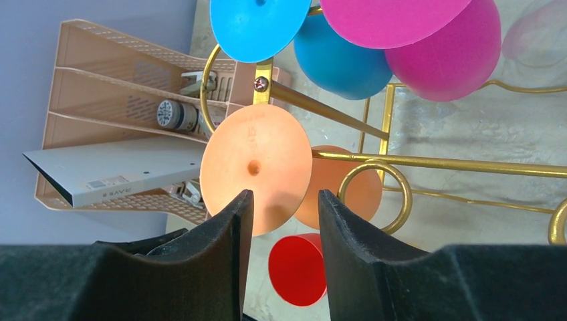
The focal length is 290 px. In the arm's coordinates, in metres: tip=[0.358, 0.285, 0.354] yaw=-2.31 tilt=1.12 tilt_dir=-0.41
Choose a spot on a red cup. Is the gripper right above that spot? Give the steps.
Red cup: at (296, 265)
Where the gripper would land: (286, 194)
Offset right in the picture: about -0.134 m (measured in the arm's xy plane; from this camera angle, the point appears right of the landing spot)
Offset up in the picture: about -0.091 m
Picture right, in the arm's axes = (cos(yaw), sin(yaw)) = (cos(-2.31), sin(-2.31)) = (-0.674, -0.739)
Picture up, in the arm's axes = (-sin(yaw), cos(yaw)) = (0.739, -0.674)
Move = offset right * picture right + offset up * picture up = -0.134 * (-0.674, -0.739) + (-0.091) * (0.739, -0.674) = (0.023, 0.160) m
Goal = tip + move = (0.358, 0.285) + (0.023, 0.160) = (0.381, 0.445) m
Length of the move = sqrt(0.023^2 + 0.160^2) = 0.162 m
Lined up (within 0.02 m)? 0.162 >= 0.02, so no
